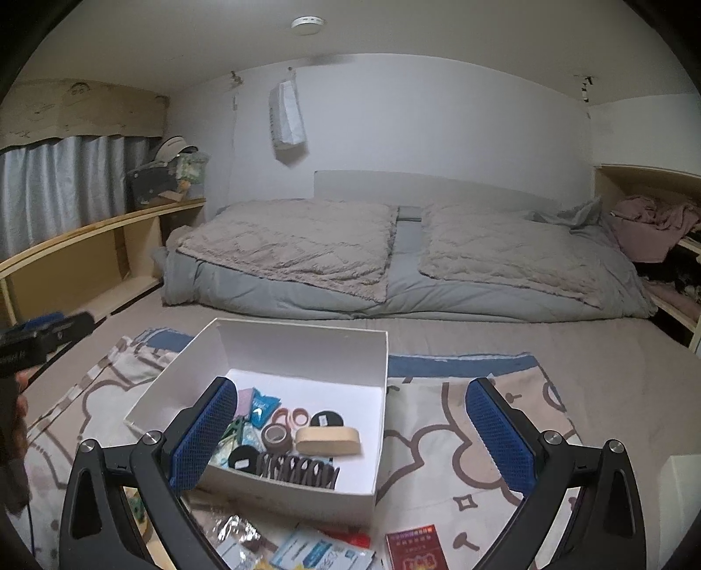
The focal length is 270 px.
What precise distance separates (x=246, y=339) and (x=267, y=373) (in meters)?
0.08

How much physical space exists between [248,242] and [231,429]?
600mm

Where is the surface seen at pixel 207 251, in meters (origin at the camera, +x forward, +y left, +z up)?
(0.750, 0.451, 0.157)

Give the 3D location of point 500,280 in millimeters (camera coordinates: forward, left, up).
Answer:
(717, -442, 62)

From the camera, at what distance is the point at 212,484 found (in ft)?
0.74

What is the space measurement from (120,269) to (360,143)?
3.854 feet

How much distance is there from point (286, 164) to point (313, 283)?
631 millimetres

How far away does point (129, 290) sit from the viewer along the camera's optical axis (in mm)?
773

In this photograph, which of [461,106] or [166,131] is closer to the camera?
[461,106]

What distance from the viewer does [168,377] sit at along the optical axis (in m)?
0.31

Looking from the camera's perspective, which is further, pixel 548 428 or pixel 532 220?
pixel 532 220

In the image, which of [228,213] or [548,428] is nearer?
[548,428]

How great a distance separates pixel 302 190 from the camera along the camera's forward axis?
1.07 m

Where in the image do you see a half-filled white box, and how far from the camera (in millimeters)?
[307, 347], 439 millimeters

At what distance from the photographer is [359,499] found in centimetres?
18.3

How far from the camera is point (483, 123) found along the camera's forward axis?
0.86m

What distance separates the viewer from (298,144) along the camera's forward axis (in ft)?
3.01

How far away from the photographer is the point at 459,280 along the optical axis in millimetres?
739
